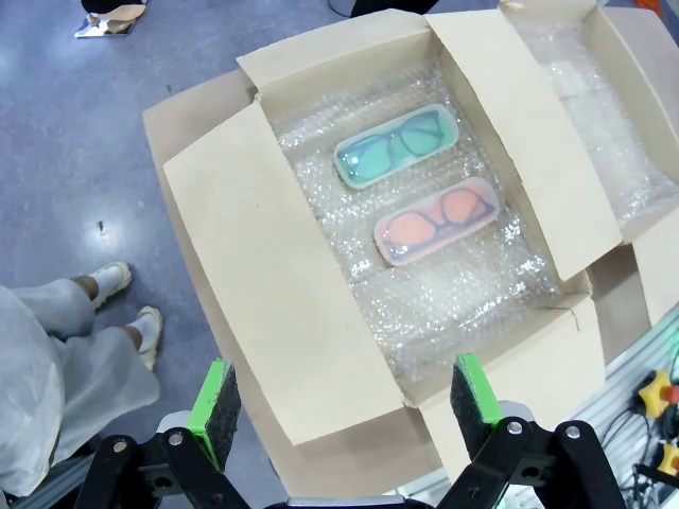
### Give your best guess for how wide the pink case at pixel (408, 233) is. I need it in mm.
64 mm

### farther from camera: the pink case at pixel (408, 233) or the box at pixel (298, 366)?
the pink case

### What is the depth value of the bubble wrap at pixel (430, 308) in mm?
463 mm

